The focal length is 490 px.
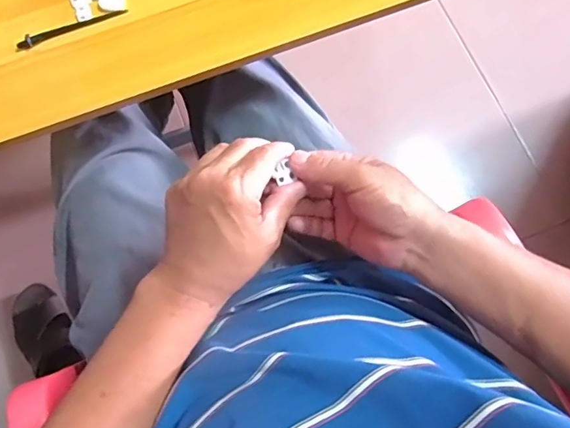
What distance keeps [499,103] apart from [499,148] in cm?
9.1

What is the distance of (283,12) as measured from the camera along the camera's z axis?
46.9 cm

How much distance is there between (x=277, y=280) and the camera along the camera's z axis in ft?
1.397

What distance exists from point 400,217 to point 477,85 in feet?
2.531

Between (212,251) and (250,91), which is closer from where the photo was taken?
(212,251)

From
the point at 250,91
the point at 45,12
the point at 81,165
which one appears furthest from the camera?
the point at 250,91

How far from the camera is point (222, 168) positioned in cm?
34.0

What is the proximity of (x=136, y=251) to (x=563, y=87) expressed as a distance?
873 millimetres

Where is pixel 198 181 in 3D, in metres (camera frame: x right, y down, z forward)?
(-0.061, -0.023, 0.335)

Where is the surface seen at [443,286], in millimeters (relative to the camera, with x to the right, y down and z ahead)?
(115, 52, 365)

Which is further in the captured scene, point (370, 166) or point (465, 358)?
point (370, 166)

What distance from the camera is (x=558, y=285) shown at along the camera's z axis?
34.5 centimetres

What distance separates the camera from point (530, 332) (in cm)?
35.5

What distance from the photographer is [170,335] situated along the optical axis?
0.330 m

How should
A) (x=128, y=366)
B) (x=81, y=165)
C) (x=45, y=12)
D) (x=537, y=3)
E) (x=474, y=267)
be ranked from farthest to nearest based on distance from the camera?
(x=537, y=3) → (x=81, y=165) → (x=45, y=12) → (x=474, y=267) → (x=128, y=366)

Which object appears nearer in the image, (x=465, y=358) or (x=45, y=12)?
(x=465, y=358)

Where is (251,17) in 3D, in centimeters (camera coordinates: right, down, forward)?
(-3.3, -19.6, 47.2)

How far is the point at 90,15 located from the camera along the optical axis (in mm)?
443

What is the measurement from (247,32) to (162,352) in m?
0.319

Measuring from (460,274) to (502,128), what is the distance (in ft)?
2.421

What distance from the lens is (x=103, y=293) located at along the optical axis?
0.452m

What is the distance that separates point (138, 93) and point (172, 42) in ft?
0.202

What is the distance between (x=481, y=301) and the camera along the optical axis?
1.181ft
